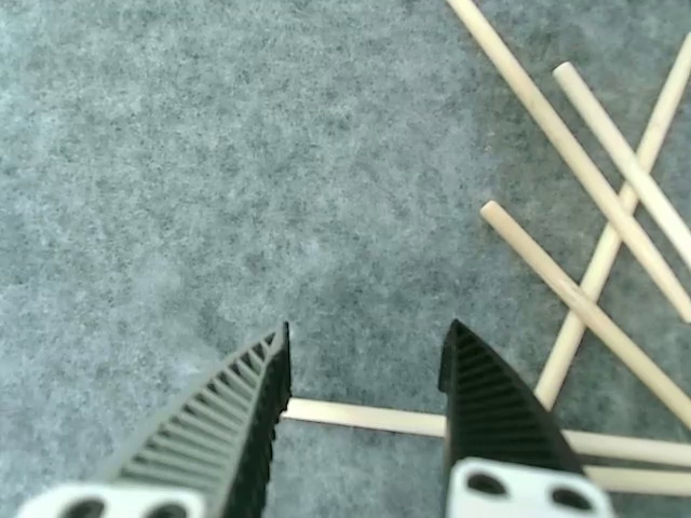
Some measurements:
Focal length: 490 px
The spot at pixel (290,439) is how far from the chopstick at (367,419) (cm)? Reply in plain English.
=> roughly 2.5 cm
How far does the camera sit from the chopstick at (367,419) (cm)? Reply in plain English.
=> Roughly 15.1 cm from the viewpoint.
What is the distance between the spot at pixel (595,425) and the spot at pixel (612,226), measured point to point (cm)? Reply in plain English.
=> About 6.1 cm apart.
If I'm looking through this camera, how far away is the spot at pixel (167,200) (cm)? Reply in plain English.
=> Looks like 16.1 cm.
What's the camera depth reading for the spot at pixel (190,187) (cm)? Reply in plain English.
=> Estimated at 16.1 cm.
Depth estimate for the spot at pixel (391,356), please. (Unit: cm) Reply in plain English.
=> Around 15.4 cm.
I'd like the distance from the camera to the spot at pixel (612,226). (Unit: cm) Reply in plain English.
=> It's 15.0 cm away.
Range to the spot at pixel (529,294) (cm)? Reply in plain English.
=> The spot at pixel (529,294) sits about 15.3 cm away.
